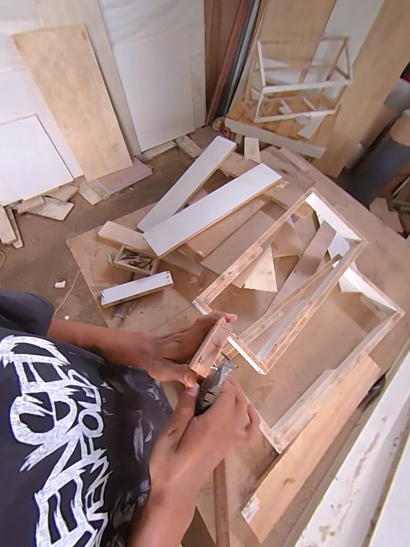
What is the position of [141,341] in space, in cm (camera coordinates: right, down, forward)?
(-10.3, 11.0, 34.8)

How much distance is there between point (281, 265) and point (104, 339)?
2.284 ft

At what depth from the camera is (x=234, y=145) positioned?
0.929 metres

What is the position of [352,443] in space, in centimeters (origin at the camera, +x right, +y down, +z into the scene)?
(39.4, 45.3, 57.6)

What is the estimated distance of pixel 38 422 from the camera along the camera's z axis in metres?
0.208

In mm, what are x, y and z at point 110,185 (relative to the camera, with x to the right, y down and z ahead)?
(-754, -707, 1733)

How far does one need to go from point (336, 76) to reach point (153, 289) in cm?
181.4

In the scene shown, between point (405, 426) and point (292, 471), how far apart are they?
1.112 feet

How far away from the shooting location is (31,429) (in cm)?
20.0

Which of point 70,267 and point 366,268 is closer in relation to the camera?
point 366,268

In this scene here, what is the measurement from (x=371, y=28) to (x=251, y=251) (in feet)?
6.387

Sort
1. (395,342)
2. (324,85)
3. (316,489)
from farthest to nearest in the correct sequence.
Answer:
(324,85) > (395,342) > (316,489)

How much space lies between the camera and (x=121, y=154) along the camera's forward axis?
1.604 m

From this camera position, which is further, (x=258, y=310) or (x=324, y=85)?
(x=324, y=85)

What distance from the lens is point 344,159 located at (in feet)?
6.713

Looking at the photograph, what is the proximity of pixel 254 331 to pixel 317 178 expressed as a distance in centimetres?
84.6

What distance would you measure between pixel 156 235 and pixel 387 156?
1.940m

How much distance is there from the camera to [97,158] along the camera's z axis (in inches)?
62.43

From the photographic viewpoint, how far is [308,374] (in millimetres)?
678

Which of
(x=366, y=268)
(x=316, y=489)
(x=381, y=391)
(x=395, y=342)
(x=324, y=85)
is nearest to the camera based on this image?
(x=316, y=489)

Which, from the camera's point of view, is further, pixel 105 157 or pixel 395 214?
pixel 395 214

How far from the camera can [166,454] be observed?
0.236 meters

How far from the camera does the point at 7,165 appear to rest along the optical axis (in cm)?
140.6
